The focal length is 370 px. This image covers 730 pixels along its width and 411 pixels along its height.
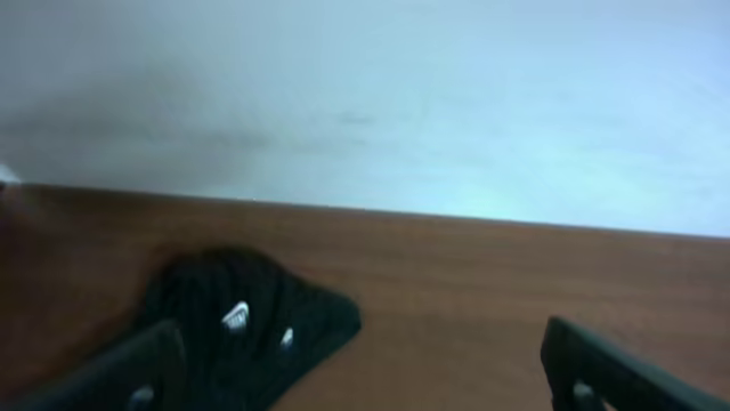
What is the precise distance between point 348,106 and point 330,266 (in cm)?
20.9

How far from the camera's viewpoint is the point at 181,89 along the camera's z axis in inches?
15.65

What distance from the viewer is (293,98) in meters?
0.396

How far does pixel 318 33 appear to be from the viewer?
0.336 metres

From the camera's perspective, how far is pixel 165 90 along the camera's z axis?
1.314ft

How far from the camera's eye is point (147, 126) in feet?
1.460

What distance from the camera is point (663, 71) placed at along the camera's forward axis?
341mm

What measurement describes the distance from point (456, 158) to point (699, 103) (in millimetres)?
243

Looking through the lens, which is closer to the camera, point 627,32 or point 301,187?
point 627,32

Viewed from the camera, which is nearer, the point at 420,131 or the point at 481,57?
the point at 481,57

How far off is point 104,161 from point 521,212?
58.7cm

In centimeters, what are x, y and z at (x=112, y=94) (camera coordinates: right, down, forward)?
(-28.3, -12.5, 40.9)

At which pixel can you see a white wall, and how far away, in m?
(376, 93), 0.383 m

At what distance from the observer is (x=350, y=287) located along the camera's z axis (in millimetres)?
473

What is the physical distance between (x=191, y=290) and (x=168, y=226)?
135 mm

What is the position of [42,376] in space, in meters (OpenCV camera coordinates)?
(-0.353, 0.186, 0.401)

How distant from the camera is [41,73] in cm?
39.4

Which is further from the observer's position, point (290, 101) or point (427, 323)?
point (427, 323)
